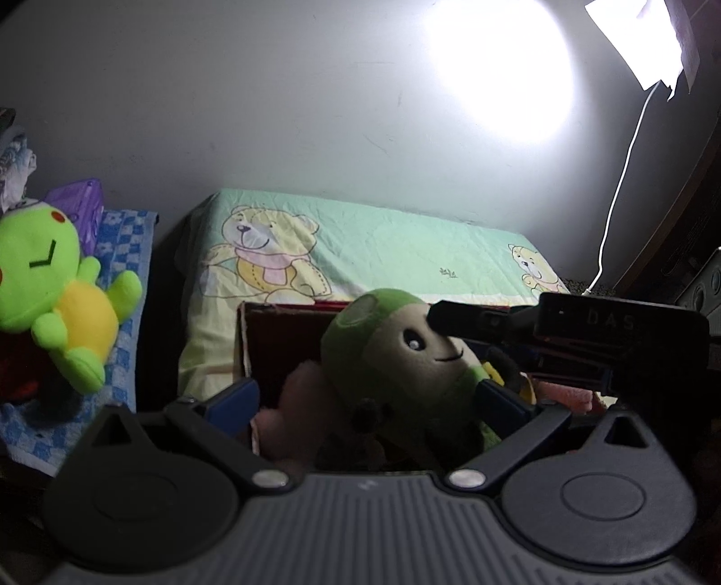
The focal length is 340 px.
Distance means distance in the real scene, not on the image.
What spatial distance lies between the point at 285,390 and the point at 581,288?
50.33 inches

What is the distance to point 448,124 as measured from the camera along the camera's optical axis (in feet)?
1.89

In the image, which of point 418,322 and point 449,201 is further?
point 449,201

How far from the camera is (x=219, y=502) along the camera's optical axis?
4.8 cm

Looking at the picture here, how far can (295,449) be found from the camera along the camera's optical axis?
0.17 metres

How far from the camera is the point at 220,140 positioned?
1.548 feet

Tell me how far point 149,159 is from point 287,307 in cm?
46.9

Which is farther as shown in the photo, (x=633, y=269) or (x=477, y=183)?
(x=633, y=269)

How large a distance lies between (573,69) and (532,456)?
838mm

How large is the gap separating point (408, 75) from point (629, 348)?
0.57 meters

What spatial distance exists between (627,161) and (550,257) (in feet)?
1.45

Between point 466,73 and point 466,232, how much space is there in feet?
1.16

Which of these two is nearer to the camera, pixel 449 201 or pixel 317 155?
pixel 317 155

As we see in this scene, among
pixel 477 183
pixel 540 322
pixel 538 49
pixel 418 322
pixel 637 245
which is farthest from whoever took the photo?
pixel 637 245

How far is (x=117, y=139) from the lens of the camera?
38.9 cm

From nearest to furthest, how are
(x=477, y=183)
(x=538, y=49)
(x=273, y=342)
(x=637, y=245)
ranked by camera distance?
(x=273, y=342) → (x=538, y=49) → (x=477, y=183) → (x=637, y=245)

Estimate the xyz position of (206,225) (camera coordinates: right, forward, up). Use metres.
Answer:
(-0.251, 0.458, 0.113)

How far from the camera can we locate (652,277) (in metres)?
1.31

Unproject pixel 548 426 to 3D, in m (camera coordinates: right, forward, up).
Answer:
(0.048, 0.077, -0.034)

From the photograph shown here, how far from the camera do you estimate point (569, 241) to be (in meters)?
0.97

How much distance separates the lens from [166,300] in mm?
650

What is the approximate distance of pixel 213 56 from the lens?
366mm

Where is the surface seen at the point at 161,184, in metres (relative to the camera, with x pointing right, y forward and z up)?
(-0.370, 0.482, 0.204)
